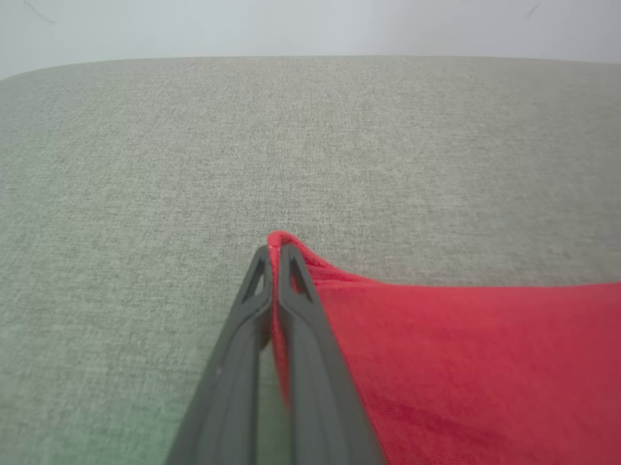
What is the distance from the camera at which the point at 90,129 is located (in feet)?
0.570

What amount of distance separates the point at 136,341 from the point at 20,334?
0.141 ft

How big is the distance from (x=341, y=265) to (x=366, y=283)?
0.036 feet

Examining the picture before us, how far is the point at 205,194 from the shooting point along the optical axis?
0.453 feet

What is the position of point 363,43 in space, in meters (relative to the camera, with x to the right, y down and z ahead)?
(0.064, -0.231, 0.397)

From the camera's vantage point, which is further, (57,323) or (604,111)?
(604,111)

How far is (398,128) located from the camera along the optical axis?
0.177m

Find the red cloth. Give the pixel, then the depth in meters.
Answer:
[479,361], 0.099 meters

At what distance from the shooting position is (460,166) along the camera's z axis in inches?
6.17

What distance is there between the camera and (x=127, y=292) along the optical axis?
105mm

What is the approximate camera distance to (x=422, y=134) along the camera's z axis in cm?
17.4

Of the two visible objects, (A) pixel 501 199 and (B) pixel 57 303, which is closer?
(B) pixel 57 303

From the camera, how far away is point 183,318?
0.329ft

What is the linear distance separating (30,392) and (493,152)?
8.44 inches

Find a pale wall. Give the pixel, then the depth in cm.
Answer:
[272,25], 37.8 cm

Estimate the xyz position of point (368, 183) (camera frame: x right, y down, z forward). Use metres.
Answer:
(0.026, -0.022, 0.147)

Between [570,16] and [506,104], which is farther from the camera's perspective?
[570,16]

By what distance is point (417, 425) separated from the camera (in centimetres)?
8.8

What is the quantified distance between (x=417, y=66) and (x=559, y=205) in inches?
5.82
